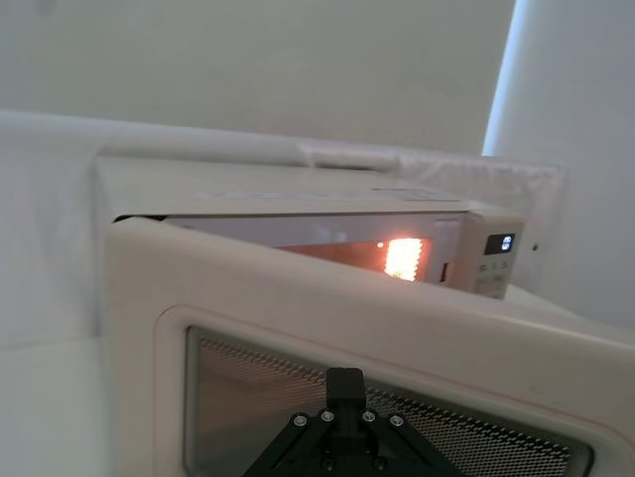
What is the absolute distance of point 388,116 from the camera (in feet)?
2.64

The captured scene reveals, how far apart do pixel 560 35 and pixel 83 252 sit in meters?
1.05

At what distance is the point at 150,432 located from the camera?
10.48 inches

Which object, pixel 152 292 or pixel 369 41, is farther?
pixel 369 41

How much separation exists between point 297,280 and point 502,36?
95.6 centimetres

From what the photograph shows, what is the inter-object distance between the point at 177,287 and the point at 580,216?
3.161 feet

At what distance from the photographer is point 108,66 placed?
533mm

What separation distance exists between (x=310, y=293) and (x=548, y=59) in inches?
39.26

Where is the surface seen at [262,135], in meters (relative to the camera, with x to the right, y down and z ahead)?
(-0.088, -0.154, 0.589)

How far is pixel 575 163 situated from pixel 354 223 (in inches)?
31.42

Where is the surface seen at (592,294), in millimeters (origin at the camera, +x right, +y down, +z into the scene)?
(624, 128, 894)

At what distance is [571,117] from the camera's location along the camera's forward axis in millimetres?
893

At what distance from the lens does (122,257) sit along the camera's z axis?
0.769 ft

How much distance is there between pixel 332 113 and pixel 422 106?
230 mm

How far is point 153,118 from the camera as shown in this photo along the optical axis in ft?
1.90

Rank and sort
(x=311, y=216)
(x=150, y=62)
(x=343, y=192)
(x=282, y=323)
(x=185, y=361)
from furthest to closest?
1. (x=150, y=62)
2. (x=343, y=192)
3. (x=311, y=216)
4. (x=185, y=361)
5. (x=282, y=323)

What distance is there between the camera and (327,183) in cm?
47.4

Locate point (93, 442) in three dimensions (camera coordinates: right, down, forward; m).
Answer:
(-0.221, 0.198, 0.379)

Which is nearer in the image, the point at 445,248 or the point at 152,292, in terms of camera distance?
the point at 152,292

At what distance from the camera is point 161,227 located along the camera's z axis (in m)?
0.24

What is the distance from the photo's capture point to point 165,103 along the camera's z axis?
582mm

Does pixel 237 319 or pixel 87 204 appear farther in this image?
pixel 87 204

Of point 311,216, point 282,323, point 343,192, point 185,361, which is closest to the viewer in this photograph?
point 282,323
